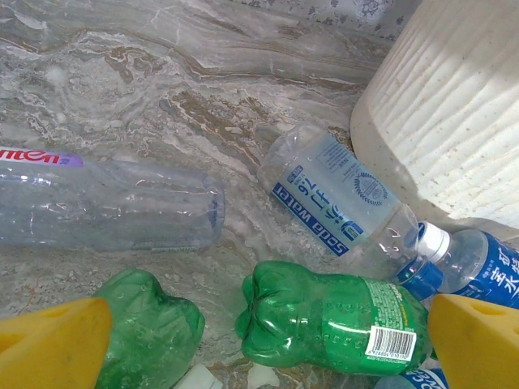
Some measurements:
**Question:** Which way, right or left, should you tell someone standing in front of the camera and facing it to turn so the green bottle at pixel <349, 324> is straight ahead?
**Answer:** left

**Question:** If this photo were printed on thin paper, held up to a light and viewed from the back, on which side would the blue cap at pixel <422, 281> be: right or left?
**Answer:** left

